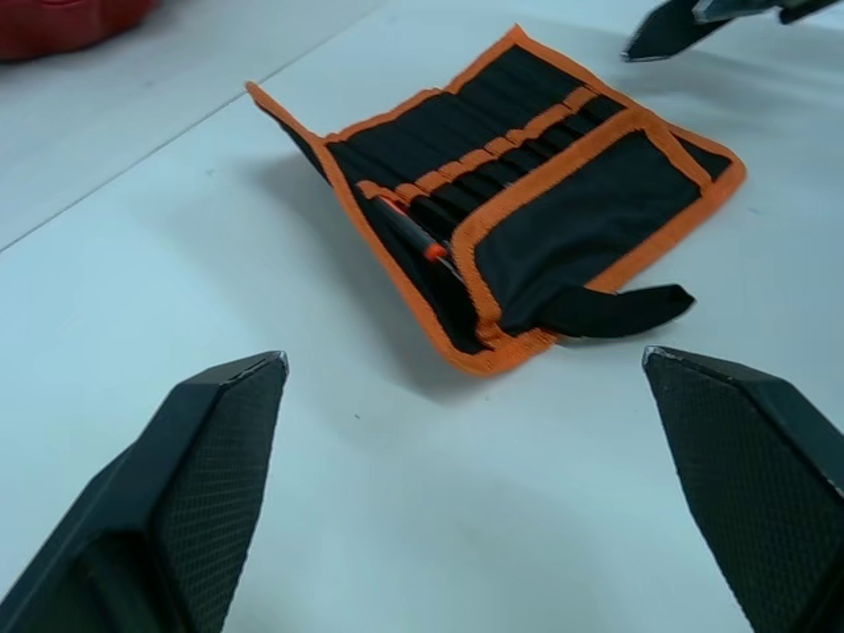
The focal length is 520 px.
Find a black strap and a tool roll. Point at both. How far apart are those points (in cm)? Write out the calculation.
Black strap: pixel (578, 310), depth ≈ 19.7 cm
Tool roll: pixel (546, 185), depth ≈ 22.9 cm
Gap across the image ≈ 5.6 cm
Depth gap = 22.9 - 19.7 = 3.2 cm
Straight-line distance = sqrt(gap across the image^2 + depth gap^2) = sqrt(5.6^2 + 3.2^2) = 6.4 cm
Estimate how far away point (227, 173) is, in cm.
26.9
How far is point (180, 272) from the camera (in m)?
0.22
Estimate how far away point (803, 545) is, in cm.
6.1
